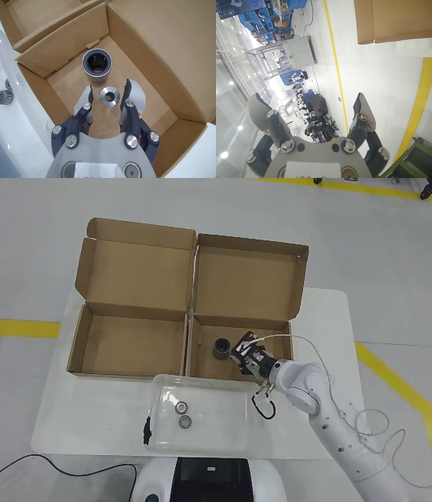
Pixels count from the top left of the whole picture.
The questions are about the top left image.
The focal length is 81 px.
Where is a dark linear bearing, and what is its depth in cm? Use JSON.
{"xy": [97, 65], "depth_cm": 17.4}
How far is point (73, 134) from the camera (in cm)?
6.2
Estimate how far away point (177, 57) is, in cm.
12.4
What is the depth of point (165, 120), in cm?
19.3
